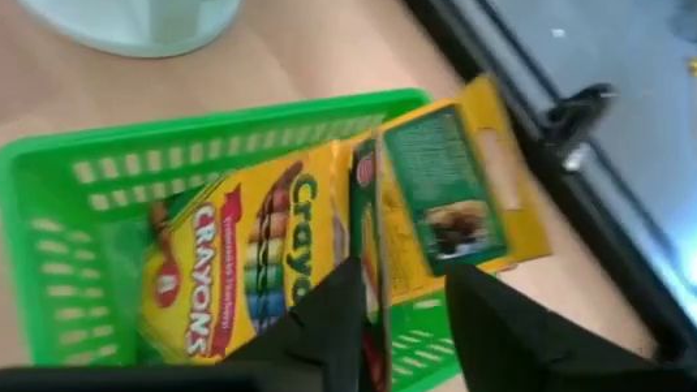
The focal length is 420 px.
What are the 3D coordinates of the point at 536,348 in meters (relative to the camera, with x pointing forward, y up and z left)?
(0.061, -0.023, -0.028)

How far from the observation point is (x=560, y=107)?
26.9cm

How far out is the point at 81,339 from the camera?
0.424 feet

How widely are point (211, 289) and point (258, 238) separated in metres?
0.024

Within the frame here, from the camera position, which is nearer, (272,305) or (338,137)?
(272,305)

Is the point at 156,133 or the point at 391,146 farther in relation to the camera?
the point at 391,146

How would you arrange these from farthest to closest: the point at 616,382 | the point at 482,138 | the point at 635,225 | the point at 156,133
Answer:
the point at 635,225
the point at 482,138
the point at 156,133
the point at 616,382

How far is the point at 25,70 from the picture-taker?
0.182 m

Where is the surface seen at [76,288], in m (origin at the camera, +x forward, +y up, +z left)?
(0.136, -0.029, 0.085)

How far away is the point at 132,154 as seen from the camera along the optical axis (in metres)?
0.141

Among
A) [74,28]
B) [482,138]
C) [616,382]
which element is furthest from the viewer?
[74,28]

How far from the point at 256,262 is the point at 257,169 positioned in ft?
0.119

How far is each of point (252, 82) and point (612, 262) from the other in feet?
0.804

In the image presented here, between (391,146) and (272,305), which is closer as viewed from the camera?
(272,305)

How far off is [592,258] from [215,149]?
9.59 inches

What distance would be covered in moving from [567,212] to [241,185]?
0.208 meters

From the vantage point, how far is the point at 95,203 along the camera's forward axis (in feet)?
0.512

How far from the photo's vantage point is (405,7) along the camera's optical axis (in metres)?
0.270

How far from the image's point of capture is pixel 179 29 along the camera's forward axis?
0.187 metres

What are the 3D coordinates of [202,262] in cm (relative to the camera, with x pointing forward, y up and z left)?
(15.7, -2.4, 5.3)

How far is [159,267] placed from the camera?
6.53 inches

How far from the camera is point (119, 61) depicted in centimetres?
19.7

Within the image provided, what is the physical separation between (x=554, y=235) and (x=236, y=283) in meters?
0.204
